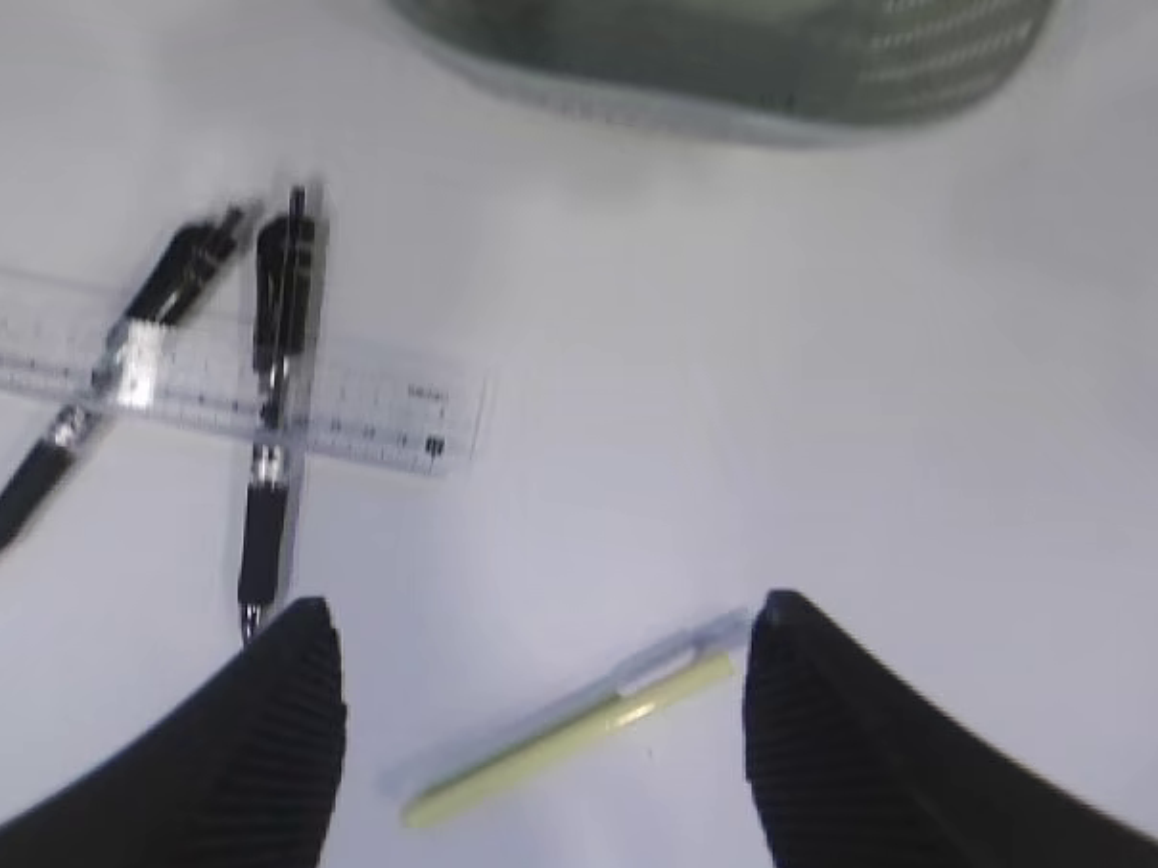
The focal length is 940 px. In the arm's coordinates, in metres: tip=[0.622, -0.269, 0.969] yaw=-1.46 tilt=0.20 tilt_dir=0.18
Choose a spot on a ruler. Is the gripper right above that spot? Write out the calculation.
Ruler: pixel (374, 412)
Where the gripper would land: (535, 380)
Error right in the picture ≈ -0.047 m
Error up in the picture ≈ -0.008 m
Picture right, in the arm's axes = (cos(yaw), sin(yaw)) = (cos(-1.46), sin(-1.46)) = (0.111, -0.994)
Picture up, in the arm's axes = (-sin(yaw), cos(yaw)) = (0.994, 0.111)
Move = error right * picture right + error up * picture up = -0.047 * (0.111, -0.994) + (-0.008) * (0.994, 0.111) = (-0.013, 0.046) m
New position = tip + move = (0.622, -0.269) + (-0.013, 0.046) = (0.609, -0.223) m
Distance to move = sqrt((-0.013)^2 + 0.046^2) = 0.048 m
Lined up (within 0.02 m)? 0.048 >= 0.02, so no
